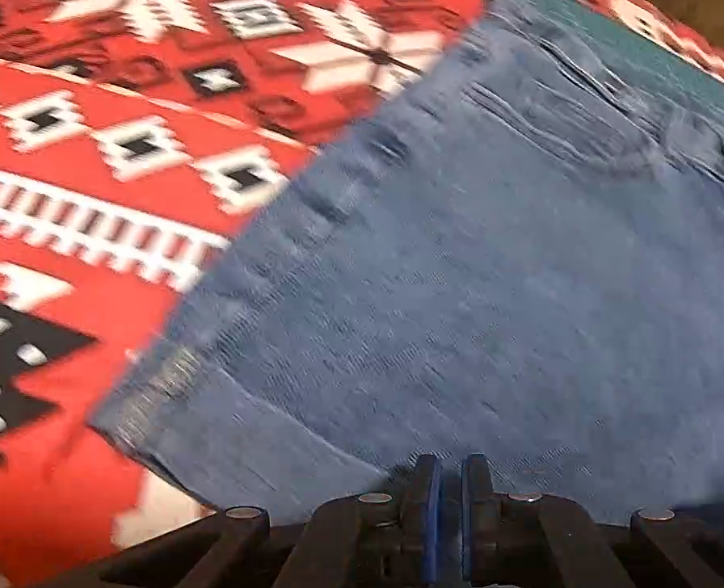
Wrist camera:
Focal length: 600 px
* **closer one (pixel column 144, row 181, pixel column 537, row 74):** Pixel column 144, row 181
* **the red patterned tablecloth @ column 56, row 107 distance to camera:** 21.3 centimeters
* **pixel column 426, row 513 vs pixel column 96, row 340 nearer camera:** Pixel column 426, row 513
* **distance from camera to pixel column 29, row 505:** 14.5 centimeters
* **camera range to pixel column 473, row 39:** 29.3 centimeters
